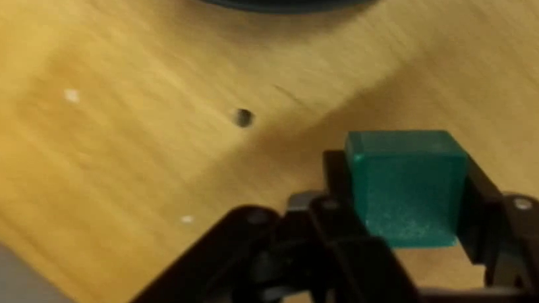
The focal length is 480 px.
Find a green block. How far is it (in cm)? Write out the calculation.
Position in the image: (410, 193)
Edges: (406, 131), (408, 247)
Size in the image = √((408 − 406)² + (247 − 131)²) = 116 px
Actual size ≈ 3.9 cm
Distance from the camera = focal length × actual size ÷ size in the image = 480 × 3.9 ÷ 116 = 16.1 cm
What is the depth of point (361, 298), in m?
0.085
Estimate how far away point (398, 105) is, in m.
0.236
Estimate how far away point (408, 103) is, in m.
0.235
